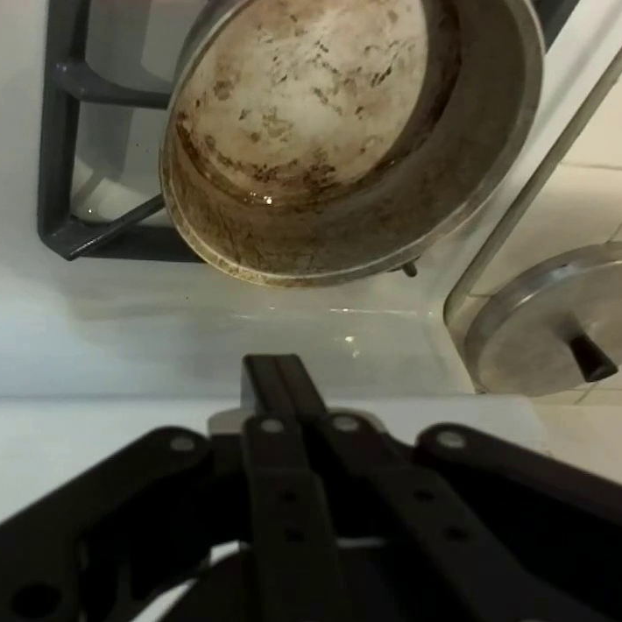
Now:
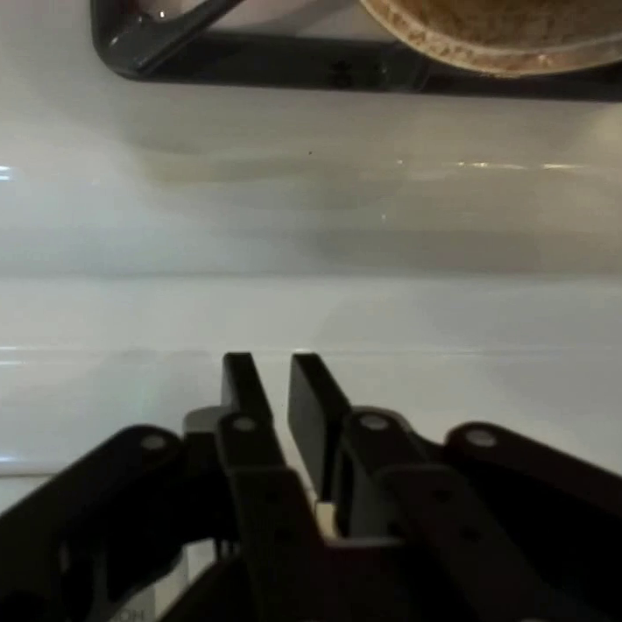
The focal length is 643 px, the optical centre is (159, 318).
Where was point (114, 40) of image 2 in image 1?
[54, 234]
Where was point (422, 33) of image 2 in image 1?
[237, 268]
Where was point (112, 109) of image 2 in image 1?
[49, 272]
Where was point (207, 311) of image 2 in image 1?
[112, 426]
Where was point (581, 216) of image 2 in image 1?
[370, 344]
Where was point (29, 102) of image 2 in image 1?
out of view
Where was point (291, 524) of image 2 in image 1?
on the gripper
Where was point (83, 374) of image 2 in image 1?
[34, 469]
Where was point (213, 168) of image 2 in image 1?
[120, 311]
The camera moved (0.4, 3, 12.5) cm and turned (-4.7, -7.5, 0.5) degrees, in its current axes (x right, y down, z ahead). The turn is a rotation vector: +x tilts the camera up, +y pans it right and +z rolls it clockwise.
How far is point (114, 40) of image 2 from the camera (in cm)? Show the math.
Match in image 1: (54, 234)
Lens distortion: small
With the camera's turn undone = (54, 234) rotated by (4.7, 7.5, -0.5) degrees = (137, 182)
Parallax in y = 182 - 40 = 142 px
Pixels from centre = 182 - 318 = -136 px
Depth = (focal length * move down - pixels from centre * move ahead) / parallax = (643 * 3 - (-136) * 12.5) / 142 = (1929 - (-1700)) / 142 = 3629 / 142 = 25.6 cm
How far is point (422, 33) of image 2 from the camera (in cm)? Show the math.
Match in image 1: (237, 268)
Lens distortion: small
With the camera's turn undone = (237, 268) rotated by (4.7, 7.5, -0.5) degrees = (325, 211)
Parallax in y = 211 - 33 = 178 px
Pixels from centre = 211 - 318 = -107 px
Depth = (focal length * move down - pixels from centre * move ahead) / parallax = (643 * 3 - (-107) * 12.5) / 178 = (1929 - (-1337.5)) / 178 = 3266.5 / 178 = 18.4 cm
